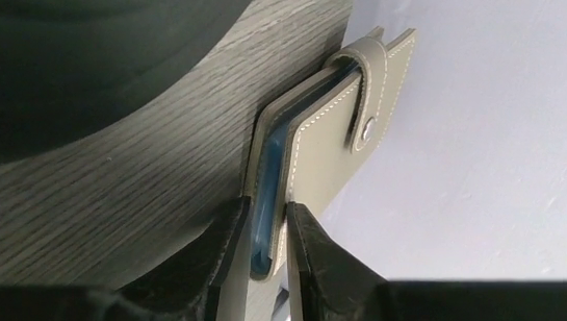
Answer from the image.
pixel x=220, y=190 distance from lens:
14.4 centimetres.
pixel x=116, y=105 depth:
7.3 centimetres.
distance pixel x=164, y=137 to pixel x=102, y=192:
1.9 centimetres.
